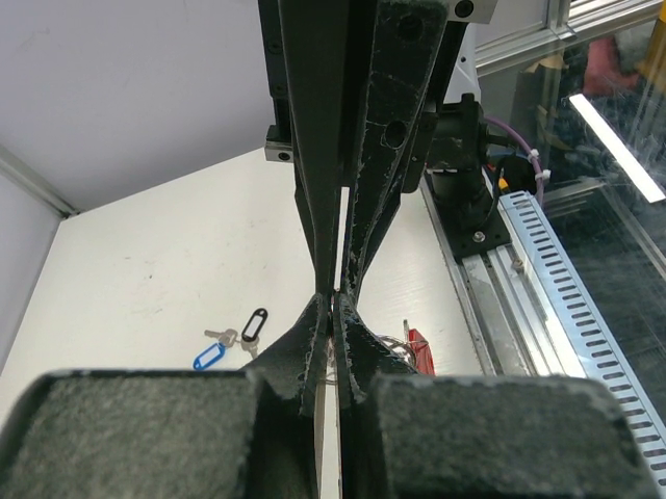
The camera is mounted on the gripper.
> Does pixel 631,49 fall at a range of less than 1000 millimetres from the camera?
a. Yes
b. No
a
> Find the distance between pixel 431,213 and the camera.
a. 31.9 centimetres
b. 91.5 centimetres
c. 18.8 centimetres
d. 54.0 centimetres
d
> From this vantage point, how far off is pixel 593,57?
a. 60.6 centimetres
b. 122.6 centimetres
a
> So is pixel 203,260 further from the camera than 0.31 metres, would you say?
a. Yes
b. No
a
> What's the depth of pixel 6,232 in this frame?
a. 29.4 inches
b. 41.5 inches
a
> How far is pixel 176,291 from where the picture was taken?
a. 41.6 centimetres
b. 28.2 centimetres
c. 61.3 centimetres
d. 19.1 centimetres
c
